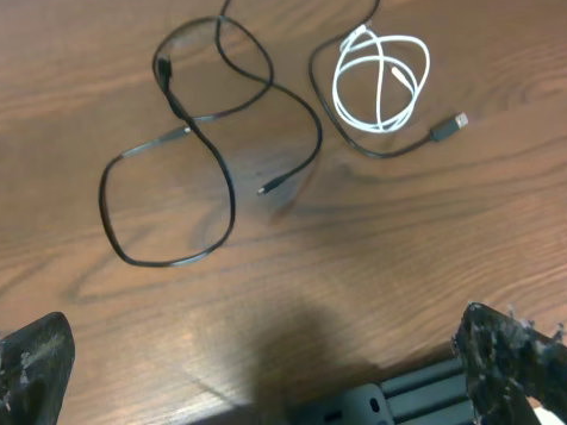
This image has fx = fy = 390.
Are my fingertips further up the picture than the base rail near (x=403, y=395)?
Yes.

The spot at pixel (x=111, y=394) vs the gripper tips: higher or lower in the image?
In the image, the spot at pixel (x=111, y=394) appears lower than the gripper tips.

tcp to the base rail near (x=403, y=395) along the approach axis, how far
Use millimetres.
That'd be 157 millimetres.

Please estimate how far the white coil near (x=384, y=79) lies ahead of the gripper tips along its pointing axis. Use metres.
About 0.388 metres along the axis.

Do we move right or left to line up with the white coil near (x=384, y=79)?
From what I can see, right.

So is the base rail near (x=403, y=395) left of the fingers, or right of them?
For the base rail near (x=403, y=395), it's right.

